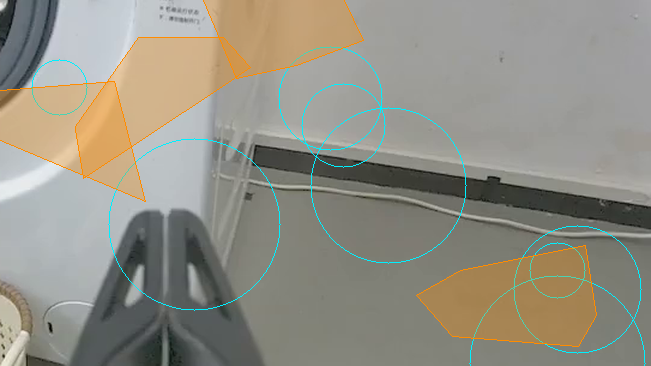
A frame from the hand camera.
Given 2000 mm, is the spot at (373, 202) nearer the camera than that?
yes
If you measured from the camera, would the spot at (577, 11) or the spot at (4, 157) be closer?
the spot at (4, 157)
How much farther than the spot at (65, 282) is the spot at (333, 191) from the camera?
roughly 523 mm
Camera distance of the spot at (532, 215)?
roughly 1094 mm
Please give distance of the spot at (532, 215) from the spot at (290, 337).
roughly 509 mm
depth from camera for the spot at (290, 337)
roughly 778 mm
